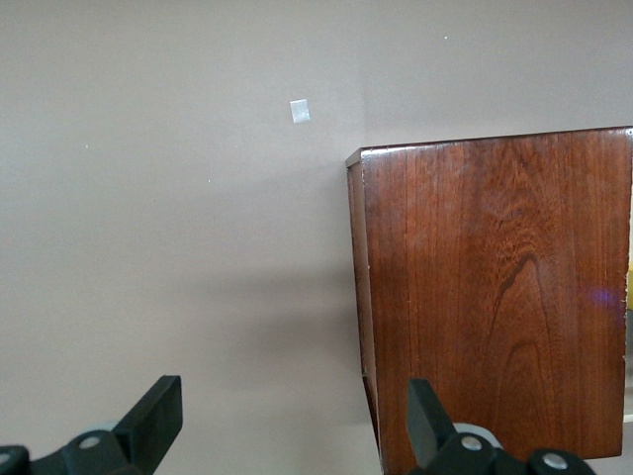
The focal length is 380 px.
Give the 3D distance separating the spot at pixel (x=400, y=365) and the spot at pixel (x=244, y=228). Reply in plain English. My estimate is 12.0 inches.
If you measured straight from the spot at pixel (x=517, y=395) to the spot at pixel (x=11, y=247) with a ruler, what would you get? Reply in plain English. About 27.8 inches.
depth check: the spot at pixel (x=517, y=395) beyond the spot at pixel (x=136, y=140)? no
